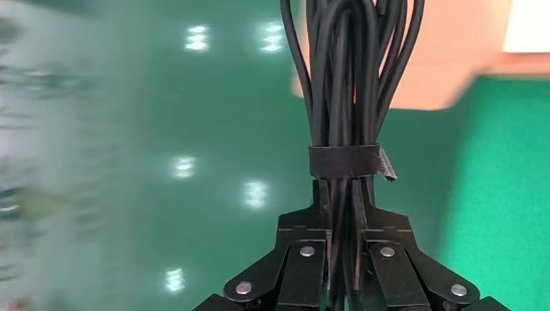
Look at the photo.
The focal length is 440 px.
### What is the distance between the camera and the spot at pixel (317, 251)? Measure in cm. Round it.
12 centimeters

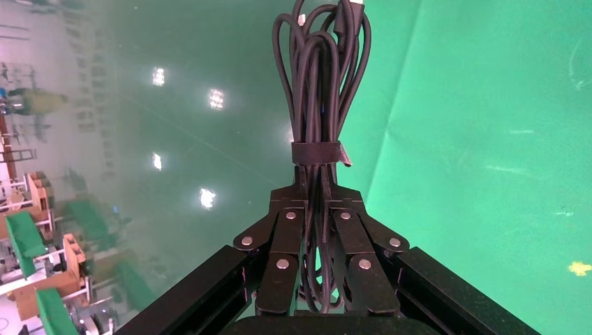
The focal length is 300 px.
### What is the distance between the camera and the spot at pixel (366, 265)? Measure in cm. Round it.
9 centimeters

